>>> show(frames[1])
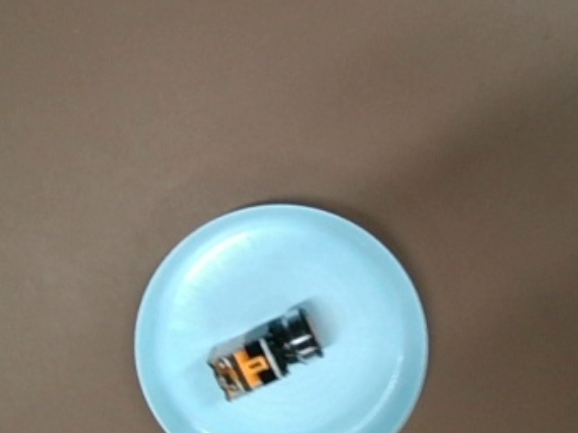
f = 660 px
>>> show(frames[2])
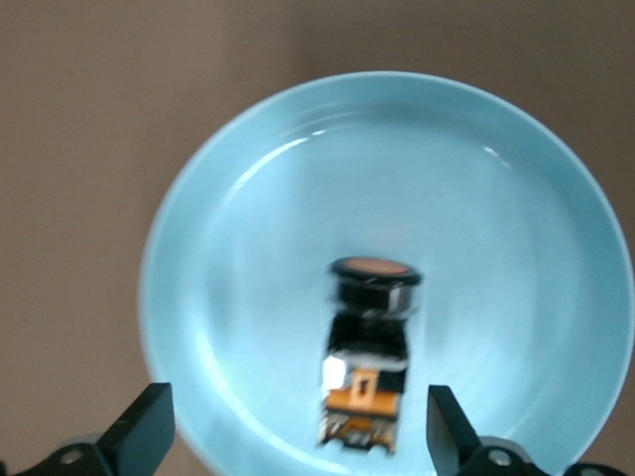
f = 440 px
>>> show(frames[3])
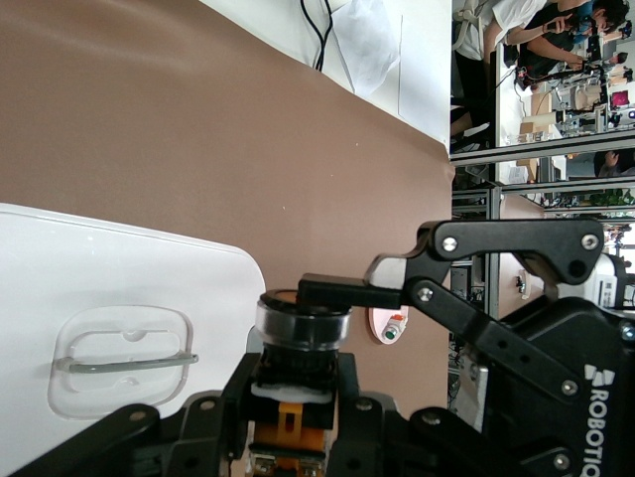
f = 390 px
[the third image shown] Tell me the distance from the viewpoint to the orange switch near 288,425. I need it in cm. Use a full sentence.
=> In camera coordinates, the orange switch near 288,425 has a depth of 12.1 centimeters.
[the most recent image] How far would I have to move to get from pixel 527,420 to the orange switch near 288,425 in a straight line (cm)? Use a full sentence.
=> The distance from pixel 527,420 to the orange switch near 288,425 is 9.5 centimeters.
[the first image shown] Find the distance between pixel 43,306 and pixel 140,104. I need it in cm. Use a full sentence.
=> The direct distance between pixel 43,306 and pixel 140,104 works out to 14.7 centimeters.
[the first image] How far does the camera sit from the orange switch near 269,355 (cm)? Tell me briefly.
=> The orange switch near 269,355 sits 40.0 centimeters from the camera.
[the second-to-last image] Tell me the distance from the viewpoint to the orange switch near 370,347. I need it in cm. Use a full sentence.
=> The distance from the camera to the orange switch near 370,347 comes out to 15.4 centimeters.
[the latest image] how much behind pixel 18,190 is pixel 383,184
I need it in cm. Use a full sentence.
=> Measured from the camera, pixel 383,184 sits behind pixel 18,190 by 59.0 centimeters.
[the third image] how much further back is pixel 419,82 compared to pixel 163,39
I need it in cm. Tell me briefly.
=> Depth-wise, pixel 419,82 exceeds pixel 163,39 by 64.8 centimeters.
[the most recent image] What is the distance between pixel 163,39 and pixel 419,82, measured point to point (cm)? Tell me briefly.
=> The 3D distance between pixel 163,39 and pixel 419,82 comes to 85.6 centimeters.
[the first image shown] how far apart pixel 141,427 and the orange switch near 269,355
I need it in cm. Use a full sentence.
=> The estimated distance from the orange switch near 269,355 to pixel 141,427 is 11.3 centimeters.
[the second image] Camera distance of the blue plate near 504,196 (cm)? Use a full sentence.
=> The estimated depth of the blue plate near 504,196 from the camera is 16.0 centimeters.
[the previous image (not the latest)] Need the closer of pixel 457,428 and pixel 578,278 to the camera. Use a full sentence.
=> Comparing pixel 457,428 and pixel 578,278, the smaller distance from the camera belongs to pixel 457,428.
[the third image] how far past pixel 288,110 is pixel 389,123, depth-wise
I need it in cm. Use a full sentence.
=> Relative to the camera, pixel 389,123 is deeper than pixel 288,110 by 29.6 centimeters.
